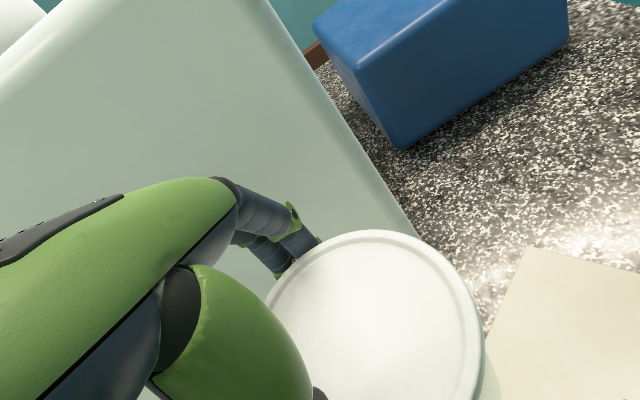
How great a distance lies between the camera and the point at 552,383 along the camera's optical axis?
416 mm

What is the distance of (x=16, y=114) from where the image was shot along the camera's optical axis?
30.3cm

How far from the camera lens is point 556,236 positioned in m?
0.52

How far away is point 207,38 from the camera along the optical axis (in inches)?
11.97

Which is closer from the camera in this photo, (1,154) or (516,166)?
(1,154)

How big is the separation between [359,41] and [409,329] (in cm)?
64.5

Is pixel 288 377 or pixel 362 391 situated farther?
pixel 362 391

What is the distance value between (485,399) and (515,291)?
1.295ft

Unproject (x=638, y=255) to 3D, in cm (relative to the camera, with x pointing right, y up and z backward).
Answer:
(39.5, -6.9, -45.4)

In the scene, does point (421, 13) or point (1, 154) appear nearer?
point (1, 154)

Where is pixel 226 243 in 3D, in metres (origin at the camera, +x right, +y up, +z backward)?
(-0.028, -0.013, -0.108)

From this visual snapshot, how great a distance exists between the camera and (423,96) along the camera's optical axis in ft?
2.31

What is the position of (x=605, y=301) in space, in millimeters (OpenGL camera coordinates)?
(341, -121, -436)

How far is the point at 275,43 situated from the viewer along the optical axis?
32.2cm

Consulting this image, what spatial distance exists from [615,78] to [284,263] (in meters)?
0.71

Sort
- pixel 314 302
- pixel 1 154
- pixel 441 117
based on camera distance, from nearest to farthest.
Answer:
pixel 314 302 < pixel 1 154 < pixel 441 117

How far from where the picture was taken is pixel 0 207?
0.35 meters

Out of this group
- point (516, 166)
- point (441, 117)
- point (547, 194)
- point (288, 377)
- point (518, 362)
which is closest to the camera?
point (288, 377)

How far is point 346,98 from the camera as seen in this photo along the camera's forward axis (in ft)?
3.41

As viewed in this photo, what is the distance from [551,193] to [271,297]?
0.54m

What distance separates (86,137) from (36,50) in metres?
0.08

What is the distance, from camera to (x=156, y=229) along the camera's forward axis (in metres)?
0.08

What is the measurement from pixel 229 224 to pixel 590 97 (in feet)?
2.41
